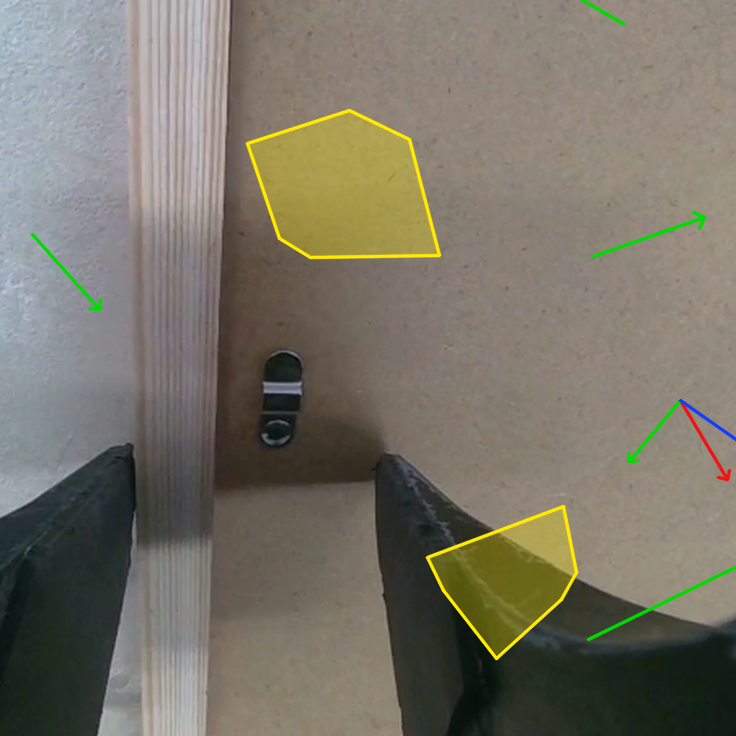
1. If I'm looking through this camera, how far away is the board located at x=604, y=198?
135 millimeters
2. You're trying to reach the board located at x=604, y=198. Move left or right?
Right
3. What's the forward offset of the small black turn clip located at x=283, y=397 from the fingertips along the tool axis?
8 millimeters
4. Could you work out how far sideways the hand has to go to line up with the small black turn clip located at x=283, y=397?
6 millimeters to the right
